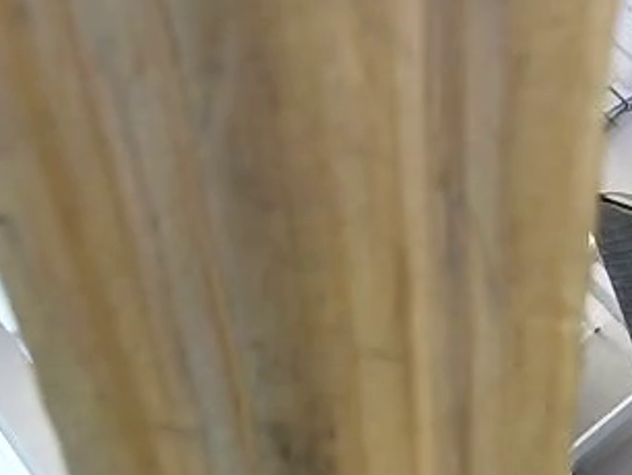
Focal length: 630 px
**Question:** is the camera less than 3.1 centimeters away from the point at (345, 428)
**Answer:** no

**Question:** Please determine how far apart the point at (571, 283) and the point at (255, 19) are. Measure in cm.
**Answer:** Approximately 3.8 centimeters.

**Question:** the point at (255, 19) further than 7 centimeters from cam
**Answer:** no

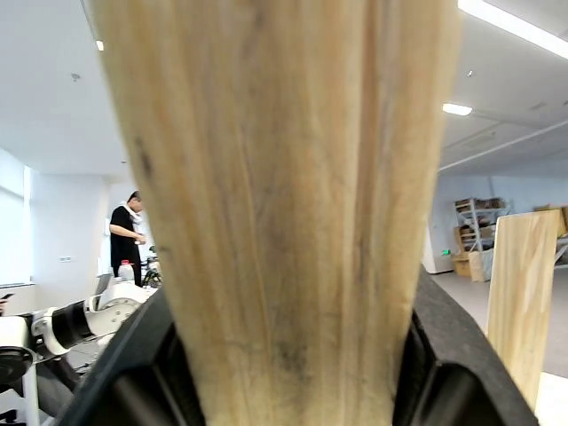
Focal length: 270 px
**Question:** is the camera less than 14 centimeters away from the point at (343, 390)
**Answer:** yes

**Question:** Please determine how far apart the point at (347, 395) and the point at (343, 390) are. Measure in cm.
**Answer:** Approximately 0.2 centimeters.

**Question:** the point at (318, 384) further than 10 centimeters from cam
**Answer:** no

